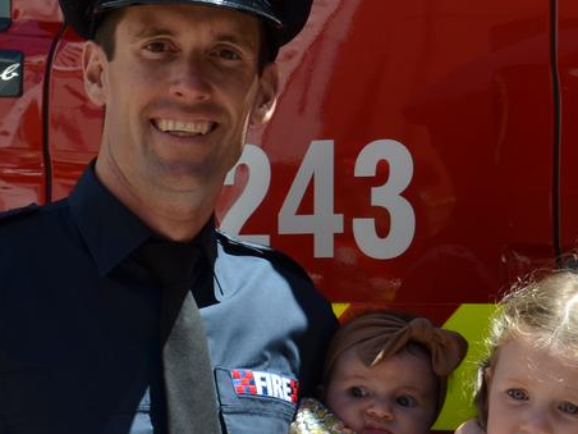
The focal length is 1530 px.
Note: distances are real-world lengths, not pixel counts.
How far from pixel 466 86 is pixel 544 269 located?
28cm

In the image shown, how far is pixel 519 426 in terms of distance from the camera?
185 centimetres

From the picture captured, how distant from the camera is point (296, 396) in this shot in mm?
1968

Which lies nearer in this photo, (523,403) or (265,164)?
(523,403)

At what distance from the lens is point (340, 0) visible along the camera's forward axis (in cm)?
219

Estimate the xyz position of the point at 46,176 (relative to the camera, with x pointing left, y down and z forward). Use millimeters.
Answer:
(351, -58, 2283)

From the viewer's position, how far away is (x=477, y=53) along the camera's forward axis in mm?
2120

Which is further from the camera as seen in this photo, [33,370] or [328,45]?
[328,45]

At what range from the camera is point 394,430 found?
2.05 meters

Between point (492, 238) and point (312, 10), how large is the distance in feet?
1.36

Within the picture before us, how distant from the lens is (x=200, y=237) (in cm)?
189

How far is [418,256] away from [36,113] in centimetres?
61

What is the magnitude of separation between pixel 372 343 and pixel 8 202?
61 cm

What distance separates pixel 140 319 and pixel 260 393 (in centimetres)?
19

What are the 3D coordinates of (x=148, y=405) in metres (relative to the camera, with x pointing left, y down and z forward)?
(0.16, 0.22, 1.78)

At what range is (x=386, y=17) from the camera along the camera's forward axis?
85.3 inches

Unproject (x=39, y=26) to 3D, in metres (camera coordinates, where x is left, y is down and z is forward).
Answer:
(0.37, -0.29, 2.37)

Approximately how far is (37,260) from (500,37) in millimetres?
724

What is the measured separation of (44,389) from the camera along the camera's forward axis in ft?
5.71

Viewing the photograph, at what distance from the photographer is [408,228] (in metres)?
2.13

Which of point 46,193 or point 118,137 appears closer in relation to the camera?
point 118,137
